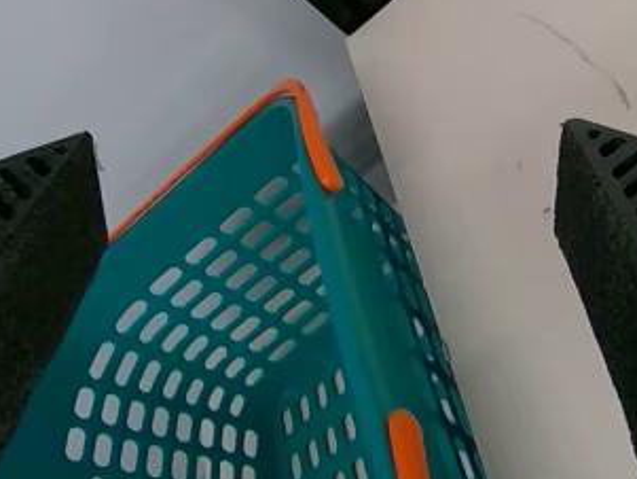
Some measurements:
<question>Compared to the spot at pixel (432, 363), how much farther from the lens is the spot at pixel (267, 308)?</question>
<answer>~232 millimeters</answer>
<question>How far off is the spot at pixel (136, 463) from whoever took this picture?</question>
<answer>~535 millimeters</answer>
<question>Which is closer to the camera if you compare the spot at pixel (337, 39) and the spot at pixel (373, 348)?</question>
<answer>the spot at pixel (373, 348)</answer>
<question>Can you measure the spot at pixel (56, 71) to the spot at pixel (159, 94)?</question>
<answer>~72 millimeters</answer>
